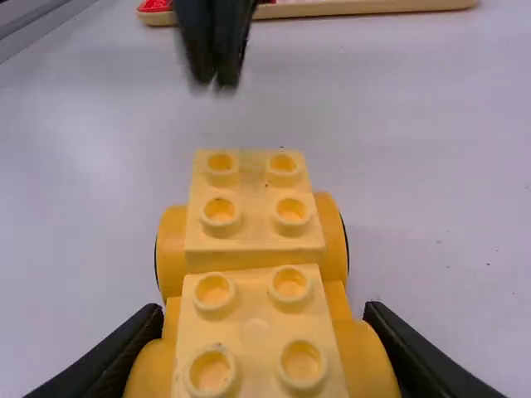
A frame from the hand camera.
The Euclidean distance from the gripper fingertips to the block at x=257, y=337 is 0.028 metres.
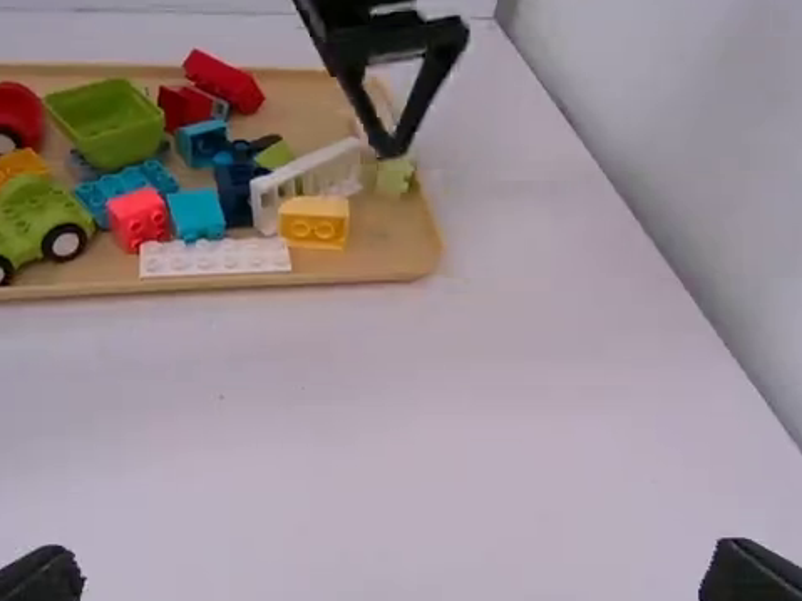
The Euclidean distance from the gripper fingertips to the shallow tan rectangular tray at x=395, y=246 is 0.396 metres.
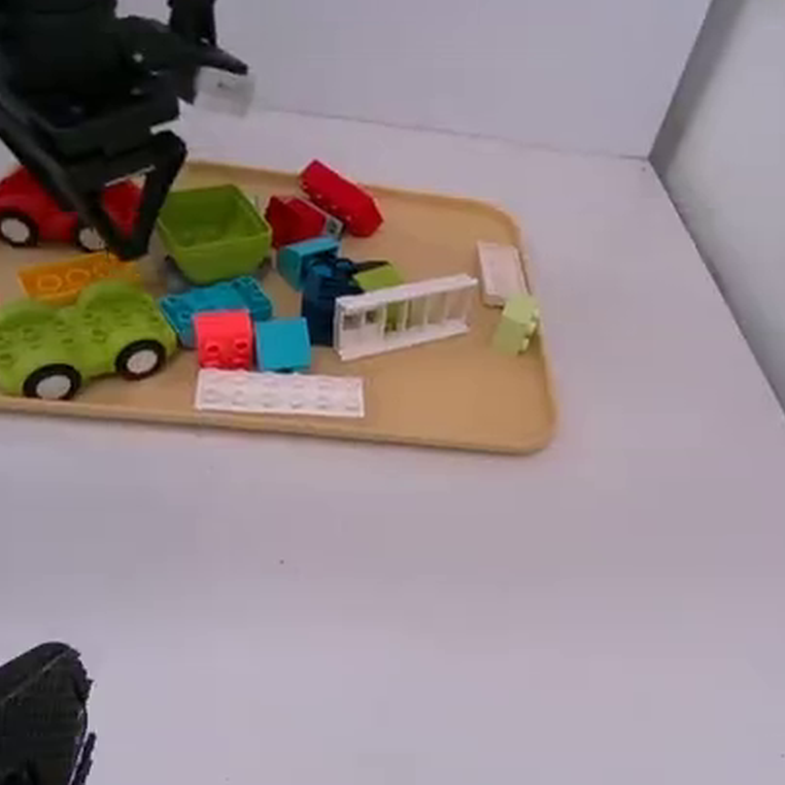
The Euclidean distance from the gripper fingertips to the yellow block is 0.442 metres.
